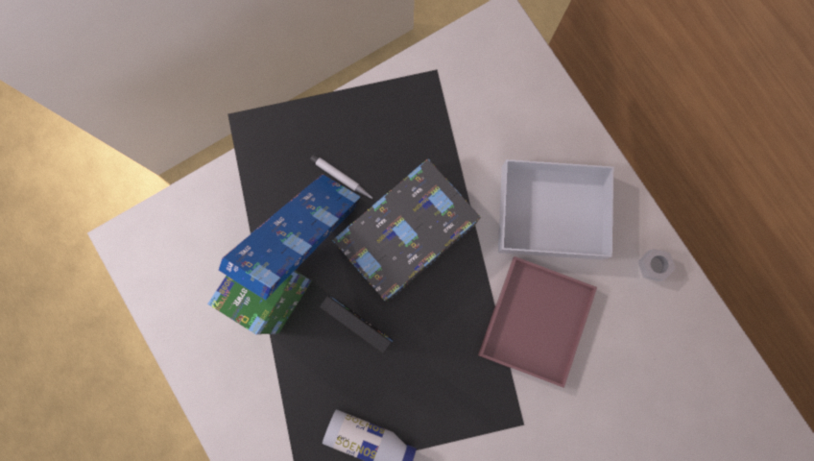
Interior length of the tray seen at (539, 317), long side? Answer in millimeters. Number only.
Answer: 135
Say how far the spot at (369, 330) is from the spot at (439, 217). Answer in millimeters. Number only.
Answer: 183
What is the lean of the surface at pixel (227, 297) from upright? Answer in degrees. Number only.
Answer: 90
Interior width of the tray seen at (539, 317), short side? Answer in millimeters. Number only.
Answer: 111
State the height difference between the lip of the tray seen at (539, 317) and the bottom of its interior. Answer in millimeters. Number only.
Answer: 12
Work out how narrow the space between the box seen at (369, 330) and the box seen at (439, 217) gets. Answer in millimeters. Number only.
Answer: 35
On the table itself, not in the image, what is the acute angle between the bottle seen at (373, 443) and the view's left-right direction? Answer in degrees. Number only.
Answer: 21
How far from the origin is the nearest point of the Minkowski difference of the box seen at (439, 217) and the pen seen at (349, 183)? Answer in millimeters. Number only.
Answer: 18
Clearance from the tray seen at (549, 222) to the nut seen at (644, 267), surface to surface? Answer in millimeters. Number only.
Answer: 48
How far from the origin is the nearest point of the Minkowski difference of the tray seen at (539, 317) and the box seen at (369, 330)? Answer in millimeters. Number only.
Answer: 116
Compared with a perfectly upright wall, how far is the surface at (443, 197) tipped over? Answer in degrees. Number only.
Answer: 90
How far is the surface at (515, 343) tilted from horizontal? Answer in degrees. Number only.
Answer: 0
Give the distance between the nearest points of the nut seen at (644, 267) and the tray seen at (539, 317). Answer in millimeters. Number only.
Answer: 70
